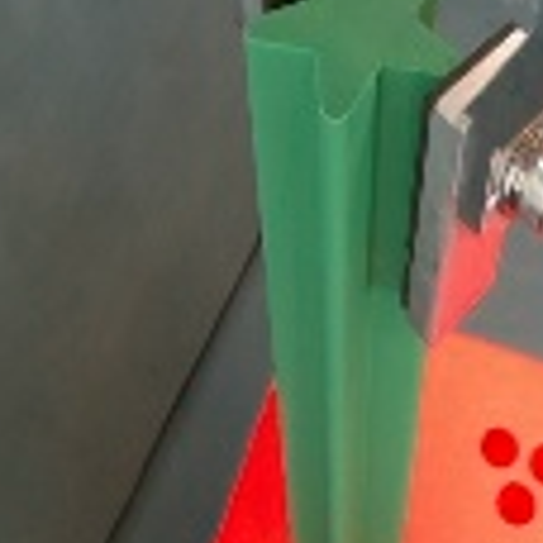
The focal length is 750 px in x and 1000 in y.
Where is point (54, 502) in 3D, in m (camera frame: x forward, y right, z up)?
(0.322, -0.093, -0.075)

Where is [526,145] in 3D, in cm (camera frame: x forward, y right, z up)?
(10.7, 3.7, 1.4)

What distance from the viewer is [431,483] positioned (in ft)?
0.95

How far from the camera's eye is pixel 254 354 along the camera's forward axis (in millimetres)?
391

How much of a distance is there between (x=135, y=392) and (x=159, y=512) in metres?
0.04

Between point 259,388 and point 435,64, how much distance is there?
0.27 meters

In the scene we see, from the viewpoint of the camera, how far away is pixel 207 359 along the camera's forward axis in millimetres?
390

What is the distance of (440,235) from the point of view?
116mm

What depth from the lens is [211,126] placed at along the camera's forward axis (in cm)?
41.3

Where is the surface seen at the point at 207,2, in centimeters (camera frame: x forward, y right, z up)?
(42.5, -3.5, 11.0)

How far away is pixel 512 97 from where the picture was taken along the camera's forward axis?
0.349 ft

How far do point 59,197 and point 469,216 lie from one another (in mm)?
270

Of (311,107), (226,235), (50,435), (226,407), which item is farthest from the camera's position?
(226,235)

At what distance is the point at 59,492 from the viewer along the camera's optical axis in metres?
0.32

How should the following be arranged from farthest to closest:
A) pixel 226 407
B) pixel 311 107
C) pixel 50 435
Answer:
1. pixel 226 407
2. pixel 50 435
3. pixel 311 107

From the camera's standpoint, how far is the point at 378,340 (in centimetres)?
15.9

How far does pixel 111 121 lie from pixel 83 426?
0.11m

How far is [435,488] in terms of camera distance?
0.948ft

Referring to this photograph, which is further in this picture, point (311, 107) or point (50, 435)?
point (50, 435)

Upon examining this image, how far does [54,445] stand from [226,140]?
0.520 ft

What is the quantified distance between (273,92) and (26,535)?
234mm

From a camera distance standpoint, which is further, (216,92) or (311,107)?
(216,92)
